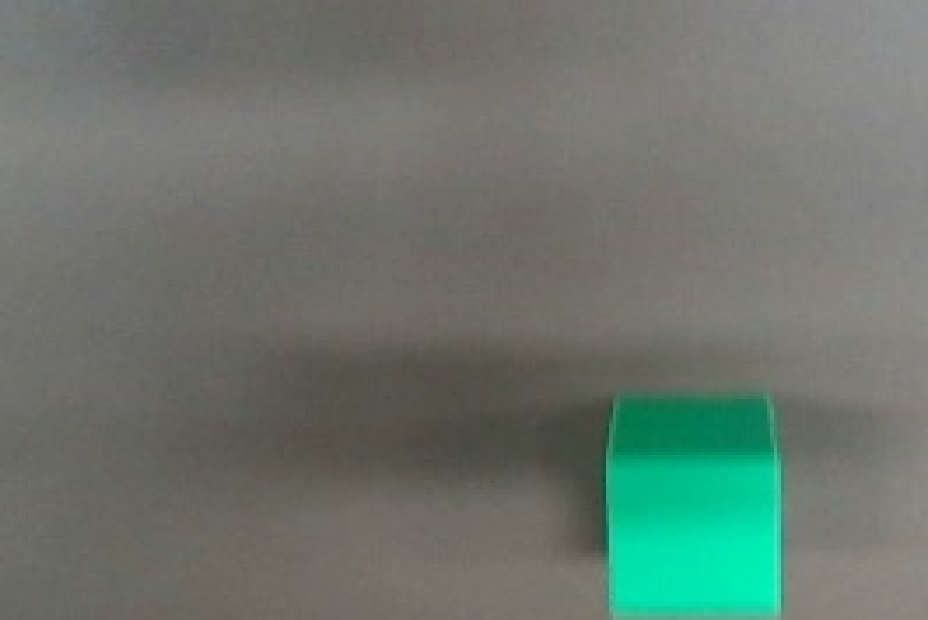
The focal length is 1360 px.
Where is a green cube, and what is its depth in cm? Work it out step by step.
Position in the image: (691, 506)
Edge pixels: (604, 509), (782, 509)
Size in pixels = 782 - 604 = 178 px
Physical size ≈ 3.5 cm
Depth = focal length × physical size / size in pixels = 1360 × 3.5 / 178 = 26.7 cm
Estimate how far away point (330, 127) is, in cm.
28.1
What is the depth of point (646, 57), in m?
0.275
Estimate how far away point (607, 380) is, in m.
0.294
